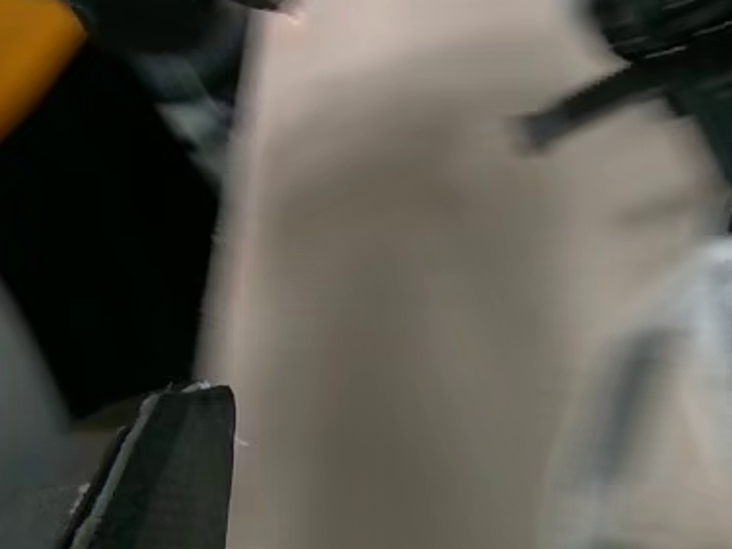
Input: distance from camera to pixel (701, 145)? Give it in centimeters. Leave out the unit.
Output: 20.9
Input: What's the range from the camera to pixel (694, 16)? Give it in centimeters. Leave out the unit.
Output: 19.9
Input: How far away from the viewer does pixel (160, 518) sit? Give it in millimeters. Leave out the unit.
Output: 73
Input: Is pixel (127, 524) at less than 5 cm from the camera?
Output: No
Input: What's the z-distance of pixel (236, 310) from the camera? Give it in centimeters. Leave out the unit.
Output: 31.2
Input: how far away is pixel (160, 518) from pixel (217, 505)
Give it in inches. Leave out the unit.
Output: 0.9
